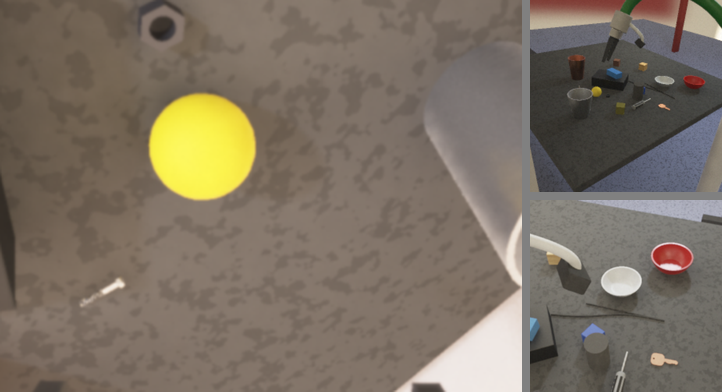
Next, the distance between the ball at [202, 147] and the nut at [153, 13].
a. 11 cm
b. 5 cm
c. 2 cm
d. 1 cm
b

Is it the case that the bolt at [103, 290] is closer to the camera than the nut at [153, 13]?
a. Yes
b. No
b

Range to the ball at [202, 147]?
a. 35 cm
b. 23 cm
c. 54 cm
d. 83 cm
b

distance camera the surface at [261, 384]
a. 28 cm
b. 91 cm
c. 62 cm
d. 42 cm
d

